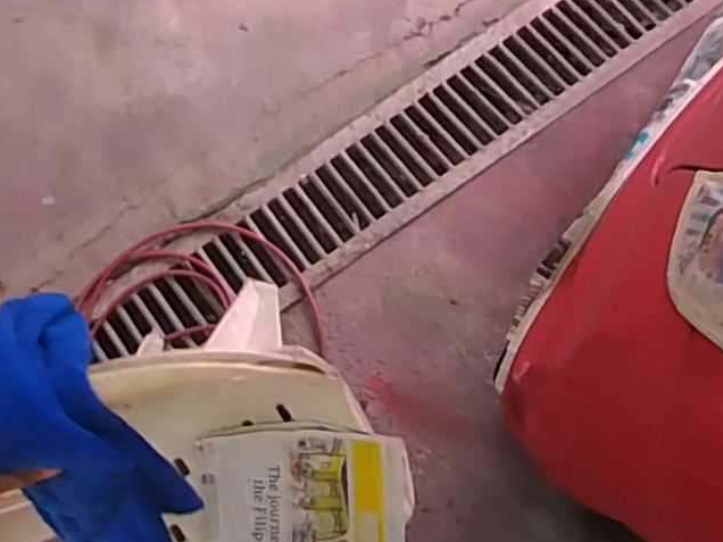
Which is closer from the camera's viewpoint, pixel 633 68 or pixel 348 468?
pixel 348 468

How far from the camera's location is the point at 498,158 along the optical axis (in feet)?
5.461

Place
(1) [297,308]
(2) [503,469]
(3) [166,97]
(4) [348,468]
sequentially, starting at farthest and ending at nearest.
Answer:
(3) [166,97] → (1) [297,308] → (2) [503,469] → (4) [348,468]

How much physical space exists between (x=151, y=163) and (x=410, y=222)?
0.658 meters

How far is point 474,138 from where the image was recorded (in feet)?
5.561

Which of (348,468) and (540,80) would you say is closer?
(348,468)

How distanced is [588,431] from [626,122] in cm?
100.9

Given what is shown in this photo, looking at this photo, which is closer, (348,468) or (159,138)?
(348,468)

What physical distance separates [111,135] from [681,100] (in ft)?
4.236

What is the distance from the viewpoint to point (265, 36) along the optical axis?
1.778m

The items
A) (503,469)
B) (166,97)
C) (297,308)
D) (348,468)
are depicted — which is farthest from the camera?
(166,97)

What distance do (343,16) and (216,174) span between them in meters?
0.530

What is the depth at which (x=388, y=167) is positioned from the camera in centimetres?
168.7

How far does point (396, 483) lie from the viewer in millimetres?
865

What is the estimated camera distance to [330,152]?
5.564ft

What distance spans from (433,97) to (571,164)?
382 millimetres

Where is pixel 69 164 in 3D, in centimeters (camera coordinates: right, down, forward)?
(-72.4, -26.2, 169.2)

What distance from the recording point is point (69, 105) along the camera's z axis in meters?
1.737

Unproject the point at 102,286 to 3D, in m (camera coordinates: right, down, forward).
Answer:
(-0.615, 0.040, 1.604)

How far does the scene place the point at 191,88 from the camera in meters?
1.746

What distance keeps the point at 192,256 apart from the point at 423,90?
715mm

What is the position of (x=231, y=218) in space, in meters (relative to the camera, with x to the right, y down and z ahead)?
(-0.315, -0.124, 1.642)

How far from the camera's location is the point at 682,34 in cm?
173.0
